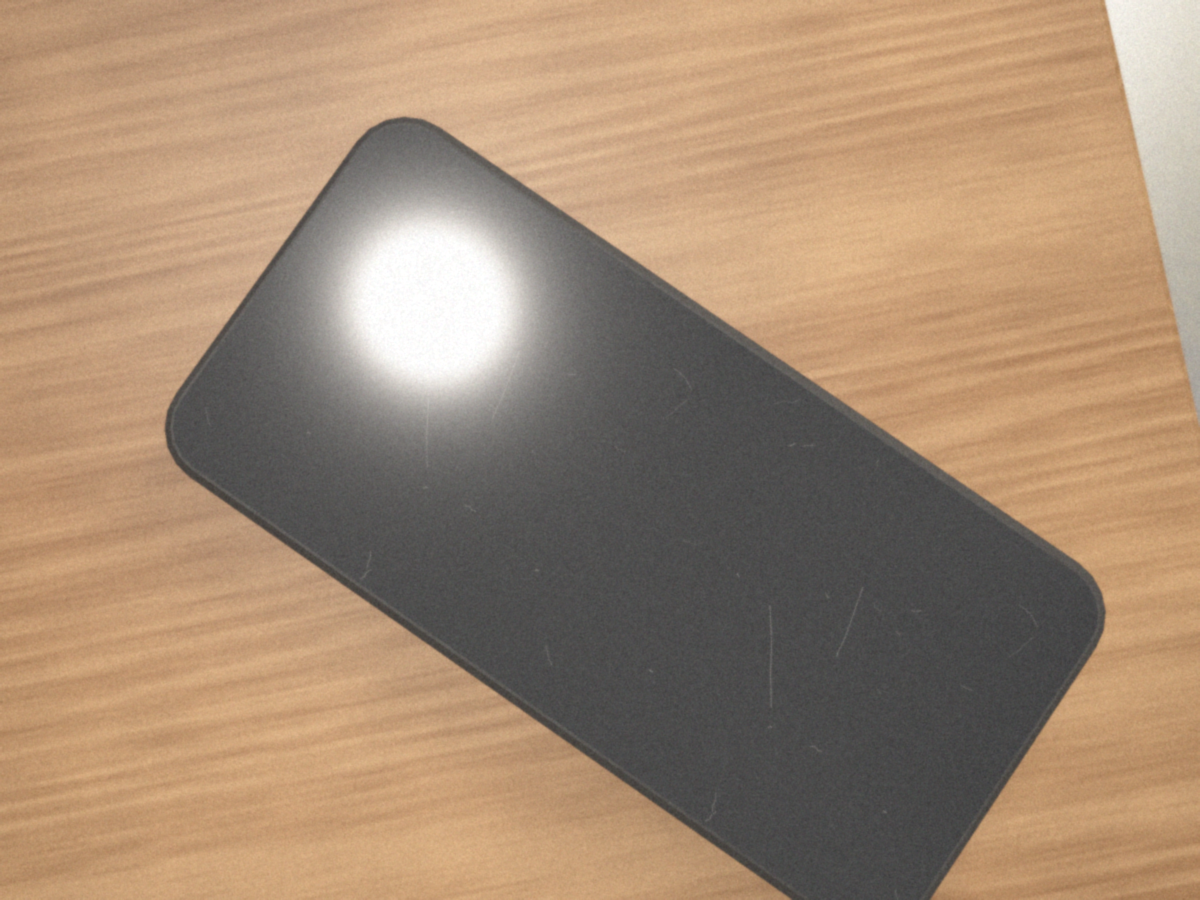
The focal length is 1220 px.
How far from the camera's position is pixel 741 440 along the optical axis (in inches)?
8.00

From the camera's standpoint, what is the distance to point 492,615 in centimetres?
20.1

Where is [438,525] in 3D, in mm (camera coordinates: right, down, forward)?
(-27, 12, 202)

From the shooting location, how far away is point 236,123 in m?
0.215

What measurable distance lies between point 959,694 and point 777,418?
0.054 metres

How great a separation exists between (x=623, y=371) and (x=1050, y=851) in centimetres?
10.9

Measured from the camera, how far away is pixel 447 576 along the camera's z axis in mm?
202

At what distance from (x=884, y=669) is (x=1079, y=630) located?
3.3 cm

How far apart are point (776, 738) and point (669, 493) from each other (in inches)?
1.72

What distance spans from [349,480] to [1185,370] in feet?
0.477

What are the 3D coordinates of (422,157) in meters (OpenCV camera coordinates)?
(-0.030, -0.049, 0.206)

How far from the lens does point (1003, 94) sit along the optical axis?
0.707ft

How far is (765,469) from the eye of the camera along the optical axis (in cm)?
20.3

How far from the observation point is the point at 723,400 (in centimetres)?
20.4

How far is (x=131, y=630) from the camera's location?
0.687ft

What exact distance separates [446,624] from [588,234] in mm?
69

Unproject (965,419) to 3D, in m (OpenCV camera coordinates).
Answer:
(0.063, -0.005, 0.212)

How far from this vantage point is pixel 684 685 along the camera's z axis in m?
0.201
